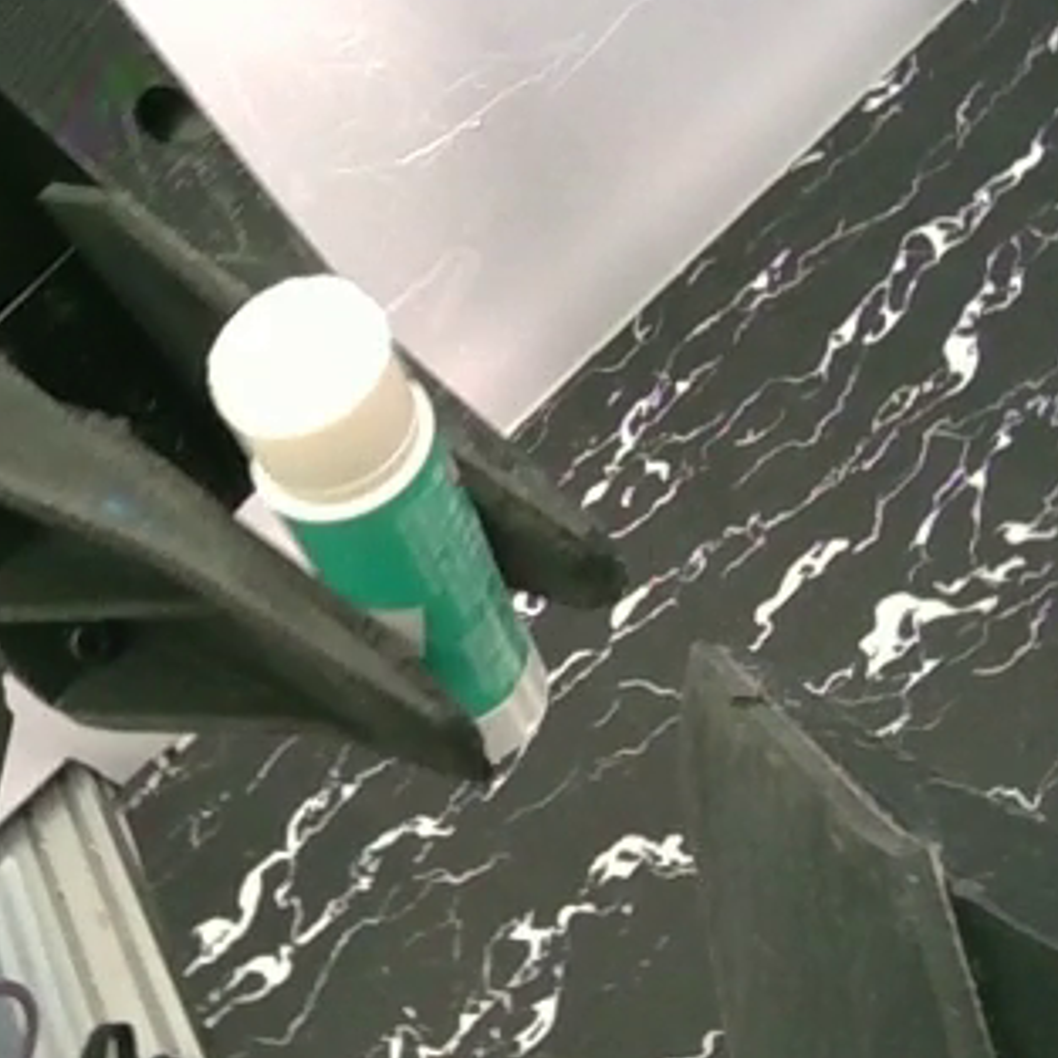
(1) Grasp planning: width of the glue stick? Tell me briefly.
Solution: Close to 1.8 centimetres.
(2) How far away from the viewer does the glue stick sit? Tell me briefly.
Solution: 13.7 centimetres.
